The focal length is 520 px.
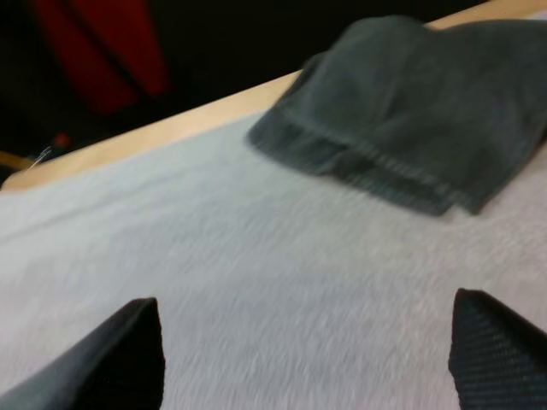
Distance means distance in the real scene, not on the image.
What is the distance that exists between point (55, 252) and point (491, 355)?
2.300 ft

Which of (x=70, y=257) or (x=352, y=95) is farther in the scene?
(x=70, y=257)

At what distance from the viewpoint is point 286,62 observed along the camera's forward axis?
117.2 centimetres

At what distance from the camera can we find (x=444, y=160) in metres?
0.47

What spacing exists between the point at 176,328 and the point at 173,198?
7.30 inches

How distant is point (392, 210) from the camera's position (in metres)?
0.47

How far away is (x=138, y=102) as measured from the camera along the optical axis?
1.40 meters

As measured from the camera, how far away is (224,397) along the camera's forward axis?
450mm

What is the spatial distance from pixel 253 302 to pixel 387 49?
0.960 feet

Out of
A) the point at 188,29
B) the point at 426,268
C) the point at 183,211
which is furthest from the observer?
the point at 188,29

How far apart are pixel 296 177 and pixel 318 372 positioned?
21.9cm

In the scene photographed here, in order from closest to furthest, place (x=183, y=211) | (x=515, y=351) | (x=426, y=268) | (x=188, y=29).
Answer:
1. (x=515, y=351)
2. (x=426, y=268)
3. (x=183, y=211)
4. (x=188, y=29)

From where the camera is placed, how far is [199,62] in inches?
48.50

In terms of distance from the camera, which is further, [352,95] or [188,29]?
[188,29]

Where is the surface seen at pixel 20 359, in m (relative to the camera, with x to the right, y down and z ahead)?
(-0.307, 0.173, 0.620)

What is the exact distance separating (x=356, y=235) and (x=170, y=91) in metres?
0.99

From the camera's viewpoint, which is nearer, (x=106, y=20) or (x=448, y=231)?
(x=448, y=231)

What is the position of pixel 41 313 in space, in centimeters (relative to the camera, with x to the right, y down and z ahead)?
(-29.4, 12.4, 64.9)

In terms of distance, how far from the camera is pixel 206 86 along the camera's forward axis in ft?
4.17

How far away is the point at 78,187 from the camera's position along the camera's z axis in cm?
77.4

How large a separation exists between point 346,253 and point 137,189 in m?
0.34

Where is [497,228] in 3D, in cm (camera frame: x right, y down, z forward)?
(17.3, 1.2, 41.8)

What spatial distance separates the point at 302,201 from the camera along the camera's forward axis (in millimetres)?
537
